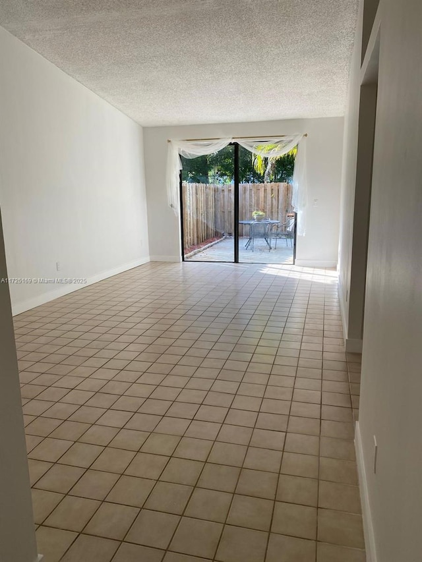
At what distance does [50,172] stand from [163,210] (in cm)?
314

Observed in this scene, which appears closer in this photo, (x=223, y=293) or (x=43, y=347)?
(x=43, y=347)

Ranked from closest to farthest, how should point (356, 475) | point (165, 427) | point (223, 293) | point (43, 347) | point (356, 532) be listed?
1. point (356, 532)
2. point (356, 475)
3. point (165, 427)
4. point (43, 347)
5. point (223, 293)

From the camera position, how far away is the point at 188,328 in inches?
149

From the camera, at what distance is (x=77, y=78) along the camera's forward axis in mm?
5121

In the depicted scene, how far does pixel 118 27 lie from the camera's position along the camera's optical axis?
12.0 ft

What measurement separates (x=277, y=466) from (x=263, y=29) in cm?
365

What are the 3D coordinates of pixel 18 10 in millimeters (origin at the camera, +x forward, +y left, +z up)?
(3441, 1636, 2293)

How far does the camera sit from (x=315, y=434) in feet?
6.78

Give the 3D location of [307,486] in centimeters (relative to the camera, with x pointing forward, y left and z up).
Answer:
(169, -40, -86)

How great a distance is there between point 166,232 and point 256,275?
229 cm

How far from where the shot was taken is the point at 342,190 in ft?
19.9

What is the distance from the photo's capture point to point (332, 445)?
6.47ft

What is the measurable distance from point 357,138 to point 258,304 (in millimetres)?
2140

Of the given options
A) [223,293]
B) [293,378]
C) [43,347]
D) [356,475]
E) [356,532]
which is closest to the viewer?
[356,532]

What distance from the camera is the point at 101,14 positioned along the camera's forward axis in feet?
11.2

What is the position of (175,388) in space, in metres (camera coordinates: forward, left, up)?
(2.58, 0.23, -0.68)

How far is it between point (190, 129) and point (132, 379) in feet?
19.0

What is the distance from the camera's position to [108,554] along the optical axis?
1.39 meters

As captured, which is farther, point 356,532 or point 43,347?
point 43,347

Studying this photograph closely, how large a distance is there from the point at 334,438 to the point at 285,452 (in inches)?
11.5

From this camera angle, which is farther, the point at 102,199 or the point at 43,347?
the point at 102,199

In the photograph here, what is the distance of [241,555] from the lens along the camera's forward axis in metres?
1.37
